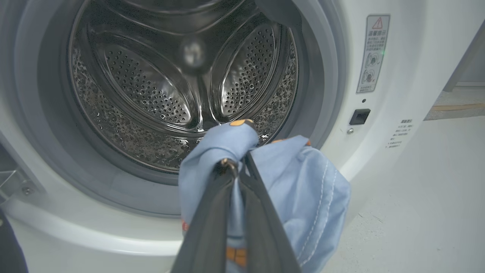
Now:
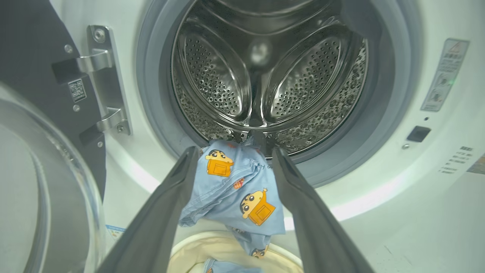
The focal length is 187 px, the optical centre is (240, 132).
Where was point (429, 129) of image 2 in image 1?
[368, 110]
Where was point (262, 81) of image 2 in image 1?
[204, 82]
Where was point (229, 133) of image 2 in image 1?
[184, 144]
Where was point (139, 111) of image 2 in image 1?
[40, 166]
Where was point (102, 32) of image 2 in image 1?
out of view
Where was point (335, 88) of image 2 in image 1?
[278, 75]
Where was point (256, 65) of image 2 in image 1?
[192, 66]
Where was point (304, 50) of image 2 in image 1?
[240, 42]
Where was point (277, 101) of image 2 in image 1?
[225, 99]
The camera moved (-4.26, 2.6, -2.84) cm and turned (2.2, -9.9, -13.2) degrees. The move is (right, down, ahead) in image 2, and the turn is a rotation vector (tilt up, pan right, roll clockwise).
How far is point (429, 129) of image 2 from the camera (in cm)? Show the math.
Match in image 1: (368, 110)
Lens distortion: too large to triangulate
Estimated depth ≈ 23.2 cm
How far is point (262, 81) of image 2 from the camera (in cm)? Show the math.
Match in image 1: (204, 82)
Lens distortion: small
Corrected for the turn = (204, 82) rotated by (-2.2, 9.9, 13.2) degrees = (248, 87)
Parallax in x = 248 − 262 = -14 px
Pixels from centre = 248 − 240 = 8 px
Depth = (focal length × move right − pixels from centre × move ahead) ÷ parallax = (187 × (-4.26) − 8 × (-2.84)) ÷ (-14) = (-796.62 − (-22.72)) ÷ (-14) = -773.9 ÷ (-14) = 55.3 cm
